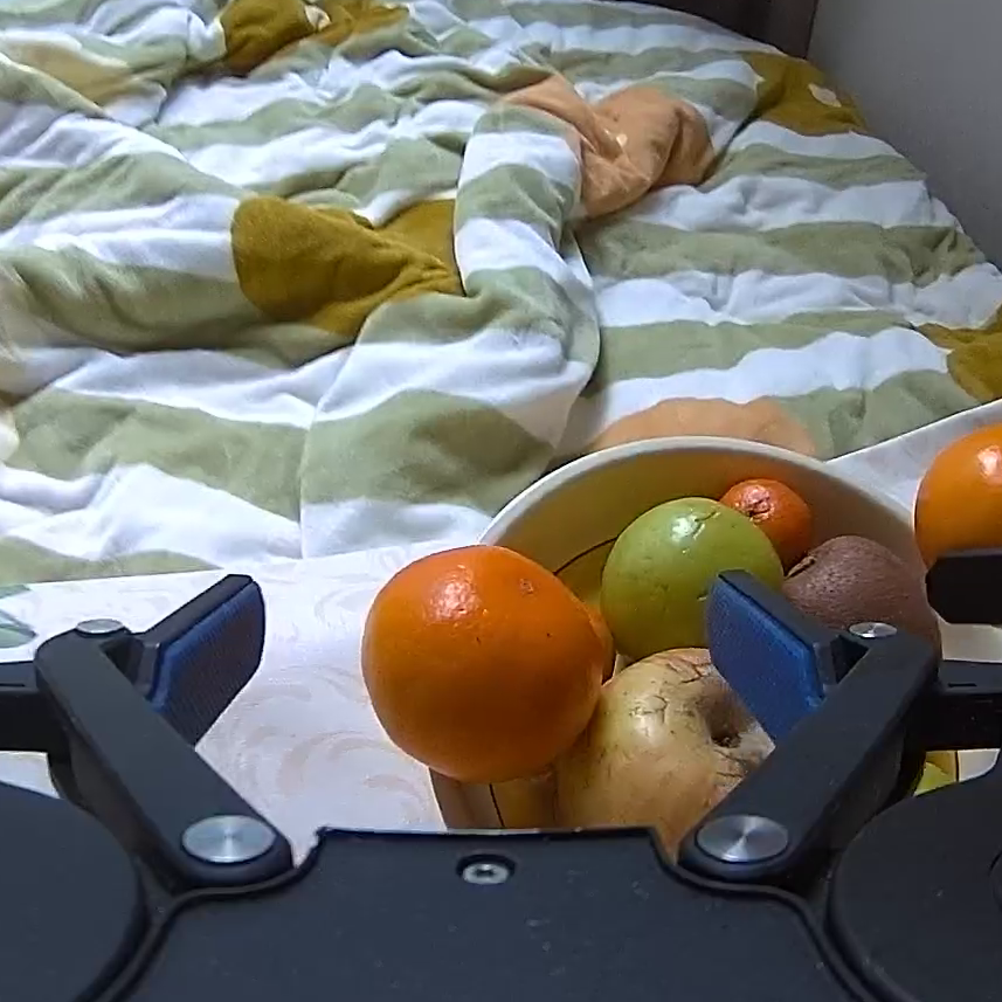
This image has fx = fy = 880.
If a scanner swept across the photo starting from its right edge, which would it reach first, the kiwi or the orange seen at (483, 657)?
the kiwi
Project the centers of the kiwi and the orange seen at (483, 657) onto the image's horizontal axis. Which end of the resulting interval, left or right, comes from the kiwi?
right
